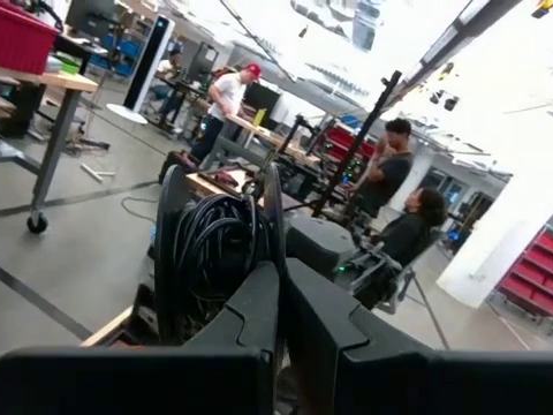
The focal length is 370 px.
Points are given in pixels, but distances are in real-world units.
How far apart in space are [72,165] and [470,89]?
203.71 inches

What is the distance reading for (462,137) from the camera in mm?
5470

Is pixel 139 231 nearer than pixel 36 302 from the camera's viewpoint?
No

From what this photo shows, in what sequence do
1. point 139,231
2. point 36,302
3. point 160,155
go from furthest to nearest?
point 160,155
point 139,231
point 36,302

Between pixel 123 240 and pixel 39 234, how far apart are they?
0.581 meters

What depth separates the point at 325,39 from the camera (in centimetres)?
543.8

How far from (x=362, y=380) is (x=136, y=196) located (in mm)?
3641

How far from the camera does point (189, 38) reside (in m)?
5.655

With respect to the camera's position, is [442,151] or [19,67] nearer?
[19,67]

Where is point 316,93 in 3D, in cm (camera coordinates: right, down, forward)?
(57.8, -169.2, 564.8)

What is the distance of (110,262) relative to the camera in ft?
7.595

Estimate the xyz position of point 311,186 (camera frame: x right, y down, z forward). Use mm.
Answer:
(308, -192, 3419)

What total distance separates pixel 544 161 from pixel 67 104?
546.0 cm

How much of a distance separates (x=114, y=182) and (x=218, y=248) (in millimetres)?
3683

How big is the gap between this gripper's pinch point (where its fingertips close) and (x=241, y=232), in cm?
1.9

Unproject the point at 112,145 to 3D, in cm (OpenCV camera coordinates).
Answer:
(-199.1, -74.7, 436.2)

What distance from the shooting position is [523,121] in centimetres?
517.6

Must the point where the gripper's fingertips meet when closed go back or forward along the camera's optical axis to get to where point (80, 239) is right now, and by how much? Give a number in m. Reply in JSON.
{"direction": "forward", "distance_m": 2.253}

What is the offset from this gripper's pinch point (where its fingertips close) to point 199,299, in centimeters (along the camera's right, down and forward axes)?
(-2.4, 0.9, 0.5)

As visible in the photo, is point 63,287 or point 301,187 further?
point 301,187

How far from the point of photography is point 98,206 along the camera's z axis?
2.874 m

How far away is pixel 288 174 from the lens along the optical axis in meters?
3.329

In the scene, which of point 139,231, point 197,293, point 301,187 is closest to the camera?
point 197,293

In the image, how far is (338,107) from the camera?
5.638m

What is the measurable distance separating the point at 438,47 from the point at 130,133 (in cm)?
395.2

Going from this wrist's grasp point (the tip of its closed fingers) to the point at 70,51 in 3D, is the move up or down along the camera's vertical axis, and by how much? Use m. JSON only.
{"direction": "up", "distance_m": 1.532}

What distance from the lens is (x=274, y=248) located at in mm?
111
